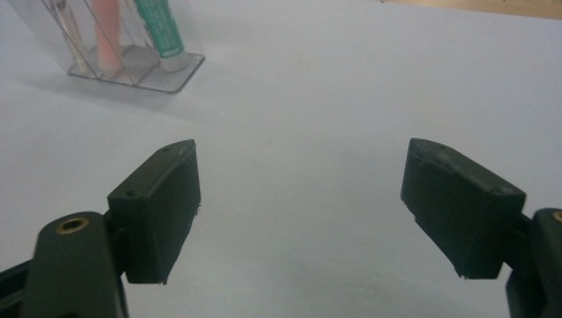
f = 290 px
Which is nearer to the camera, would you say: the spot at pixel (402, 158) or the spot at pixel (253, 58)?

The spot at pixel (402, 158).

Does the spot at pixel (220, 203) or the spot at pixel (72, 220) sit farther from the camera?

The spot at pixel (220, 203).

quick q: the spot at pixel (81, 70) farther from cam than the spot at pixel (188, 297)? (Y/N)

Y.

